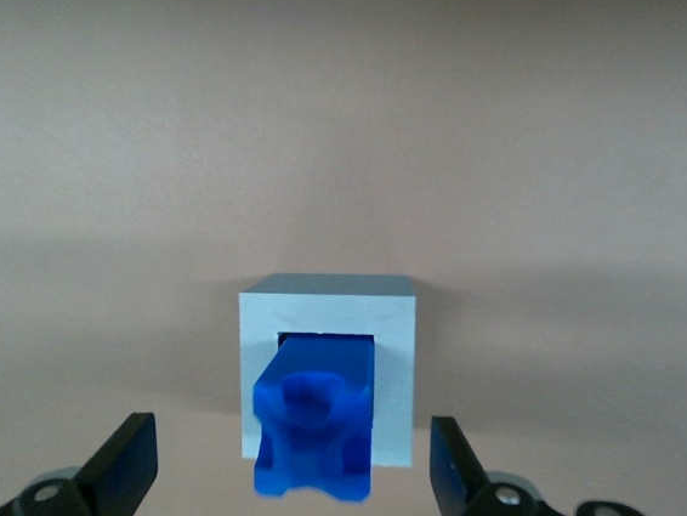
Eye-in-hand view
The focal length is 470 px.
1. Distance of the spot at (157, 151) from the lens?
Around 31.6cm.
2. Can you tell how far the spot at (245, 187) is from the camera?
Around 31.5cm.
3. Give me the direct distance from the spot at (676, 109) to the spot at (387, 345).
Around 23.9cm.
